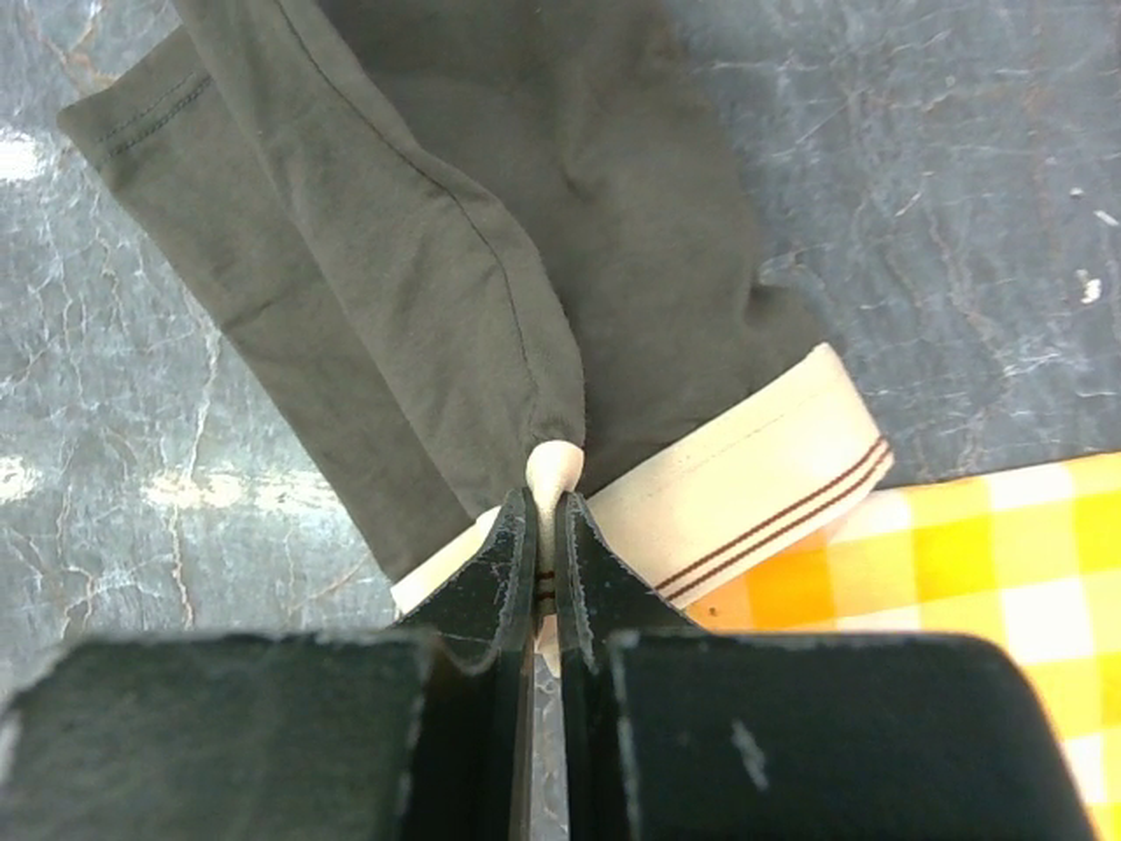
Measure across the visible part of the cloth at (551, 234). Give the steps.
True span ≈ 15.6 cm
Opposite edges: (263, 382), (726, 145)
Span in the image = sqrt((726 - 263)^2 + (382 - 145)^2) = 520 px
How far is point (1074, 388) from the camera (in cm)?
21.8
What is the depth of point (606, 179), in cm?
20.0
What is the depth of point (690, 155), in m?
0.20
